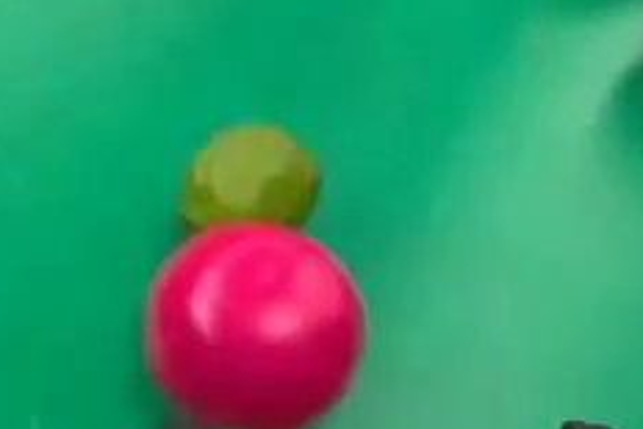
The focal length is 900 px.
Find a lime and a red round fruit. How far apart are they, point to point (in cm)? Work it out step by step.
Lime: pixel (248, 175), depth ≈ 29.9 cm
Red round fruit: pixel (256, 330), depth ≈ 25.2 cm
Offset across the image ≈ 5.0 cm
Depth offset = 29.9 − 25.2 = 4.7 cm
Straight-line distance = √(offset across the image² + depth offset²) = √(5.0² + 4.7²) = 6.9 cm
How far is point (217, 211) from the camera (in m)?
0.30
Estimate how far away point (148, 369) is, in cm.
29.9
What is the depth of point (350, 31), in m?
0.39
